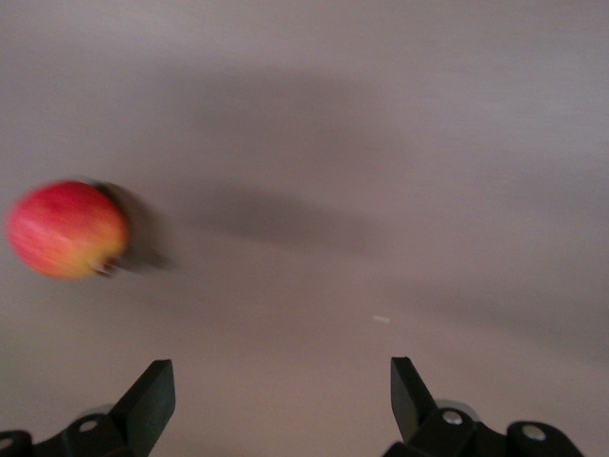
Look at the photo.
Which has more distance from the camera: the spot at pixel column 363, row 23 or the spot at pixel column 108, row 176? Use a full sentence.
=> Of the spot at pixel column 108, row 176 and the spot at pixel column 363, row 23, the one farther from the camera is the spot at pixel column 108, row 176.
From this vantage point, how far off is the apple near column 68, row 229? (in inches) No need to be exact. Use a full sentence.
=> Along the camera's viewing axis, the apple near column 68, row 229 is 11 in out.
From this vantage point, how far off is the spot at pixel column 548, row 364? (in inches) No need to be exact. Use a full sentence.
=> The depth of the spot at pixel column 548, row 364 is 11 in.
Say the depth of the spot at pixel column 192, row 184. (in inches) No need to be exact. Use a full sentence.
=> The estimated depth of the spot at pixel column 192, row 184 from the camera is 12 in.
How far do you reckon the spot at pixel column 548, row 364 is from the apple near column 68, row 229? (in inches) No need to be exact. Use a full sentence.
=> The estimated distance from the apple near column 68, row 229 to the spot at pixel column 548, row 364 is 15 in.
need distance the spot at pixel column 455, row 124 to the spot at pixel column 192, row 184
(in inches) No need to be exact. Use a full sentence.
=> The spot at pixel column 192, row 184 lies at a distance from the spot at pixel column 455, row 124 of about 8 in.
